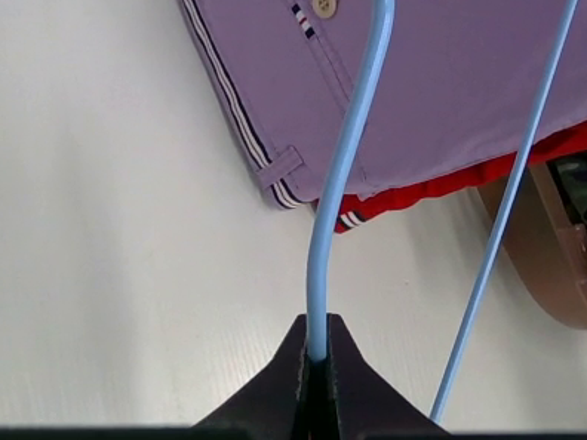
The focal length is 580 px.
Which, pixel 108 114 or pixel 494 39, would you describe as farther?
pixel 108 114

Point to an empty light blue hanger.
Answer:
(338, 180)

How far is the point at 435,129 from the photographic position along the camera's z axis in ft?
0.879

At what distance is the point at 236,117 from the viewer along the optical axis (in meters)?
0.405

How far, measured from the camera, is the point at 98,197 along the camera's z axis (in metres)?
0.370

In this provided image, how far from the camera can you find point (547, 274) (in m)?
0.432

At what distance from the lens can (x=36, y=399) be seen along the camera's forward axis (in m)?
0.327

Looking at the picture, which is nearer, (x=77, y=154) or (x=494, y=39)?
(x=494, y=39)

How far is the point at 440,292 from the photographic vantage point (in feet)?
1.498

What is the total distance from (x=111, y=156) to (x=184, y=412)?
16.9cm

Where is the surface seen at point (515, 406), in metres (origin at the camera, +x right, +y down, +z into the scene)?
(0.183, 0.154, 0.459)

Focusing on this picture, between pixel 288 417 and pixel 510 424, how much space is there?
434 millimetres

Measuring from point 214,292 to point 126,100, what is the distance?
0.458 feet

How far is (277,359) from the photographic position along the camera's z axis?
111 millimetres

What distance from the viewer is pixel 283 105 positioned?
355 mm

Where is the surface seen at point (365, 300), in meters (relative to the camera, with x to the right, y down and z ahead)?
(0.054, 0.060, 0.428)

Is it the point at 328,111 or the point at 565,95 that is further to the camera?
the point at 328,111

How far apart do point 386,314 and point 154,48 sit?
9.92 inches
